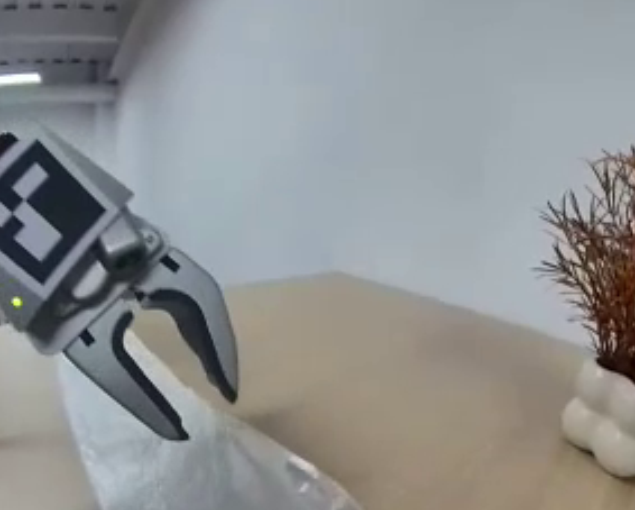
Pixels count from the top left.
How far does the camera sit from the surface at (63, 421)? 9.7 in
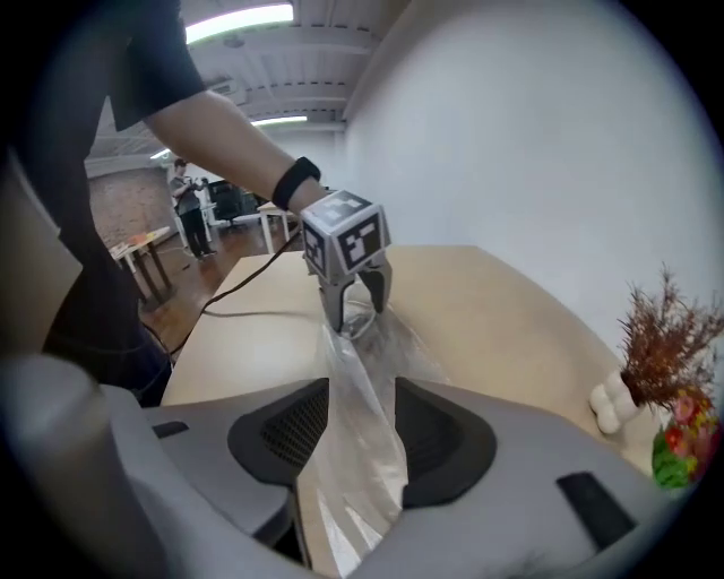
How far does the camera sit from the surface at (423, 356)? 9.6 in
